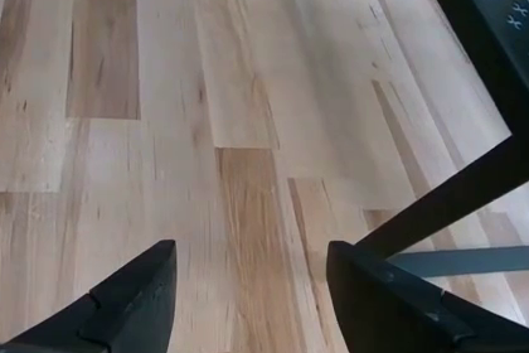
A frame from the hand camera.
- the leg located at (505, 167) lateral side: Right.
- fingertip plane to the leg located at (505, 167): 2.6 centimeters.
